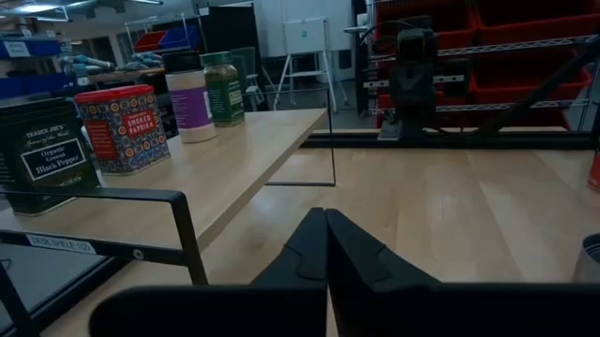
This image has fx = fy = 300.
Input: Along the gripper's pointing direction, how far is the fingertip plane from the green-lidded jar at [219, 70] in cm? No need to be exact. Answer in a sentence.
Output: Along the gripper's pointing direction, the green-lidded jar at [219, 70] lies ahead of the fingertips by 37 centimetres.
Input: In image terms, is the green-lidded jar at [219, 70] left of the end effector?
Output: Yes
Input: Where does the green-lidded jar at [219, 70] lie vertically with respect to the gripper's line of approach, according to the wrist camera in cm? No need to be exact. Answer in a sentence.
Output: In the eye-in-hand camera, the up/down gap between the gripper's aim and the green-lidded jar at [219, 70] is 4 centimetres up.
